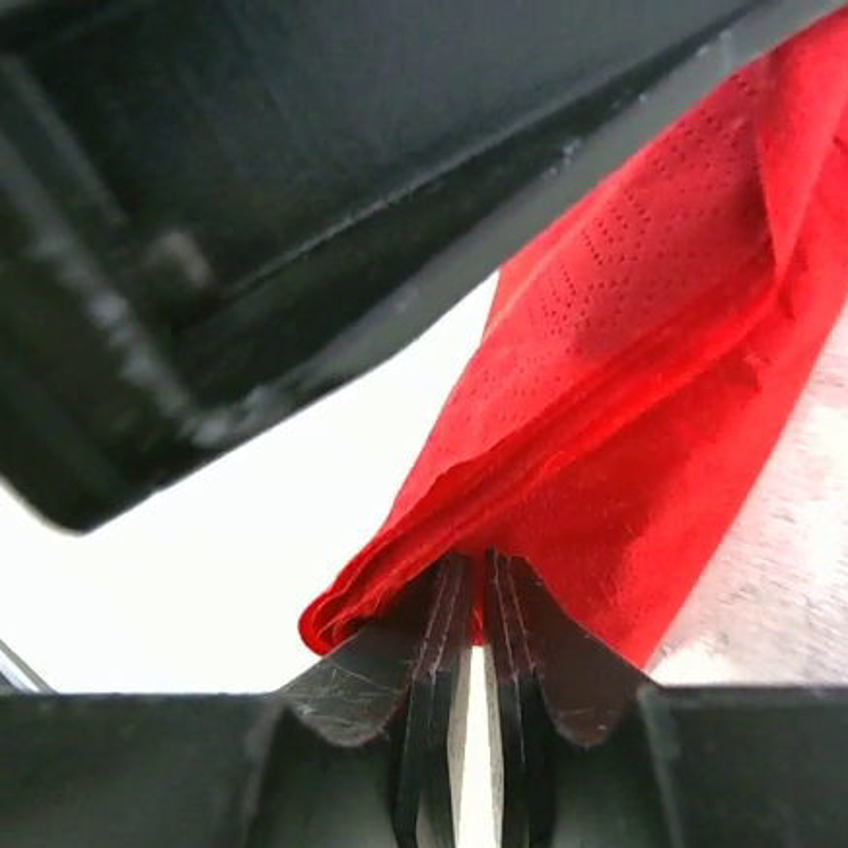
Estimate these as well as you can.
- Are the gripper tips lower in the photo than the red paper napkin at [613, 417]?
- yes
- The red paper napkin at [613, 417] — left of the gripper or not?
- no
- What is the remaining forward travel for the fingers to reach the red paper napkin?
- about 1.7 cm
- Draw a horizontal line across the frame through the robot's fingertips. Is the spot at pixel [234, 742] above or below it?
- below
